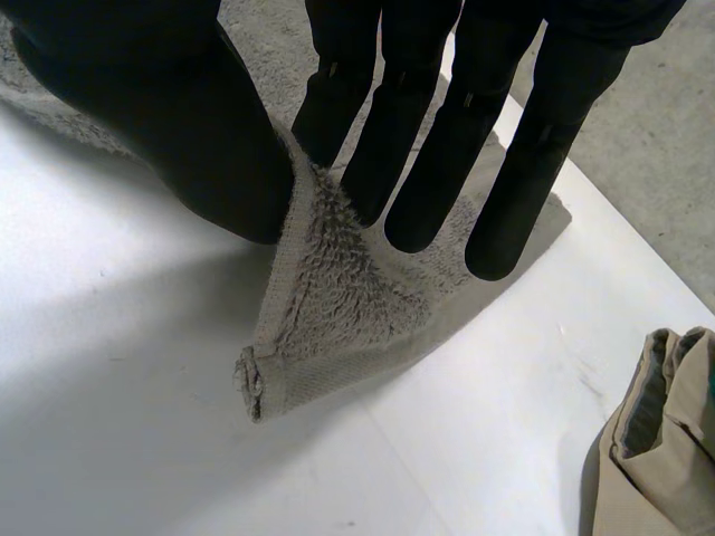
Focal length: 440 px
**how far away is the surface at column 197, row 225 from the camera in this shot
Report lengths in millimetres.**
178 millimetres

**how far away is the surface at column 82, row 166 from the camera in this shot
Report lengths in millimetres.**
163 millimetres

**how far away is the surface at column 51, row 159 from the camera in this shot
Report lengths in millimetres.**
158 millimetres

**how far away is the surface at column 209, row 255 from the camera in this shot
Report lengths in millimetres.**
172 millimetres

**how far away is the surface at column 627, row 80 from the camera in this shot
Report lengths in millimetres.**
532 millimetres

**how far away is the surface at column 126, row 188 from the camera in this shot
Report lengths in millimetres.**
169 millimetres

